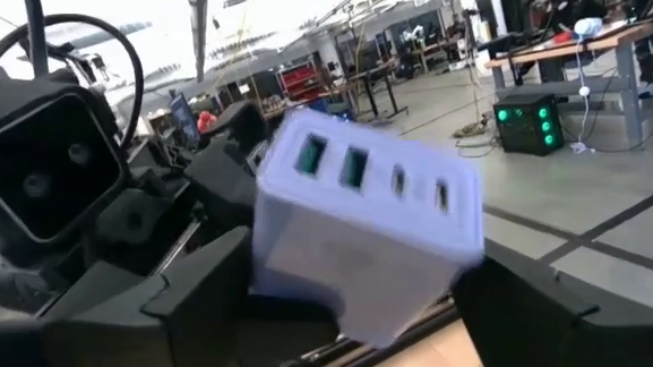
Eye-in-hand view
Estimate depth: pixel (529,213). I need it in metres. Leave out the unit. 2.443
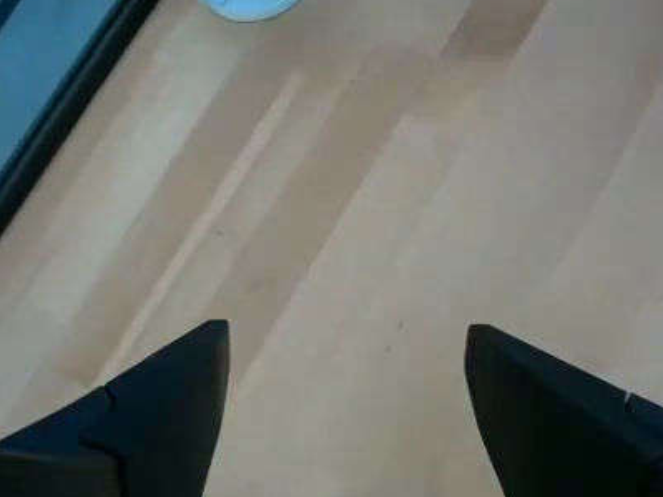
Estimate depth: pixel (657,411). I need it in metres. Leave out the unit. 0.072
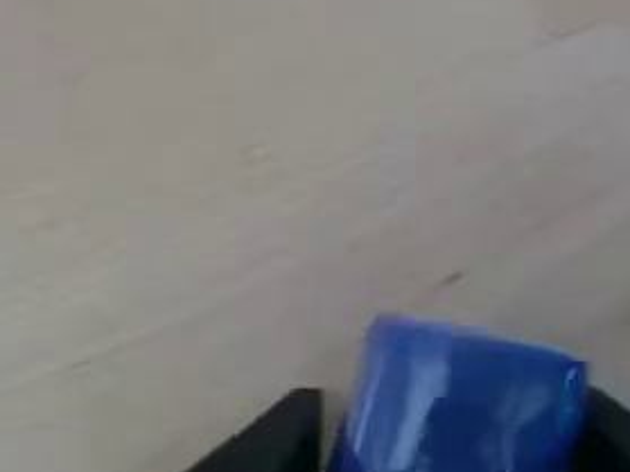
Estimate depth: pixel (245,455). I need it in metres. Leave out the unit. 0.081
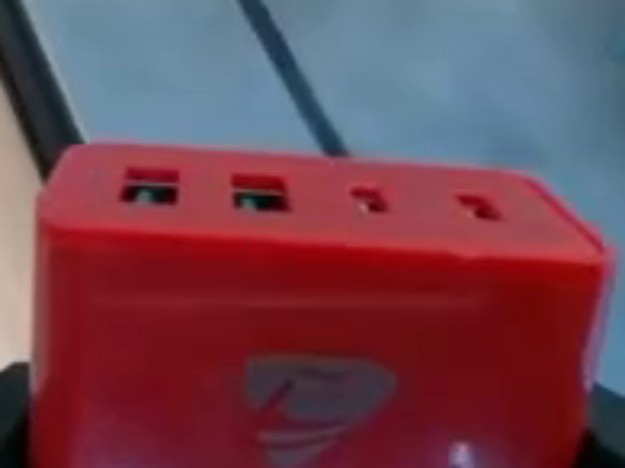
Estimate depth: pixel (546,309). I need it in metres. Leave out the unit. 0.082
